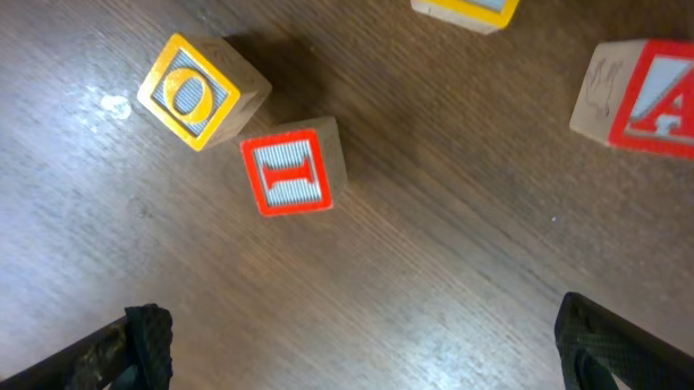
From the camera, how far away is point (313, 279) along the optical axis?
0.184 metres

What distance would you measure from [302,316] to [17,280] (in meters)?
0.183

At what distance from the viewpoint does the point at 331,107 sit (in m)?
0.153

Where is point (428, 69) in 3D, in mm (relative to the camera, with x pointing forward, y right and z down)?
(141, 31, -48)

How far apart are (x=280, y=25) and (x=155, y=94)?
0.054m

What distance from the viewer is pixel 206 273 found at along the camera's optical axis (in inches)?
7.72

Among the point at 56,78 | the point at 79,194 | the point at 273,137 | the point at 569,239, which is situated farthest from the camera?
the point at 79,194

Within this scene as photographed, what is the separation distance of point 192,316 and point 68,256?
0.080 m

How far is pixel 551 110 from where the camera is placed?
5.39 inches

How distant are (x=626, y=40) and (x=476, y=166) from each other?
66 millimetres

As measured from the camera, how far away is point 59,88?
0.175 meters

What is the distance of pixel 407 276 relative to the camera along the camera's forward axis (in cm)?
17.3

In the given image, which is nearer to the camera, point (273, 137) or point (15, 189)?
point (273, 137)

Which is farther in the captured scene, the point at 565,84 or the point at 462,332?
the point at 462,332

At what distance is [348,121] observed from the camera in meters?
0.154

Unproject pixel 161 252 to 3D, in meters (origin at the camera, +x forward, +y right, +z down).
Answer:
(0.197, -0.099, 0.031)

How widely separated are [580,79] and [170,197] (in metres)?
0.186

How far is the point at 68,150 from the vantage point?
7.33 inches

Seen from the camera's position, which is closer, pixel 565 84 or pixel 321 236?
pixel 565 84

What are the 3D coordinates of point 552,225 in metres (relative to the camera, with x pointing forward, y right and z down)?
(0.152, 0.086, 0.013)

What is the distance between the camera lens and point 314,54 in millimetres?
147

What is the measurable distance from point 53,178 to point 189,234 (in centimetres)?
8.0

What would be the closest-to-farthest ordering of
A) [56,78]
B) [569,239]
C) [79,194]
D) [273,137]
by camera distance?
[273,137]
[569,239]
[56,78]
[79,194]
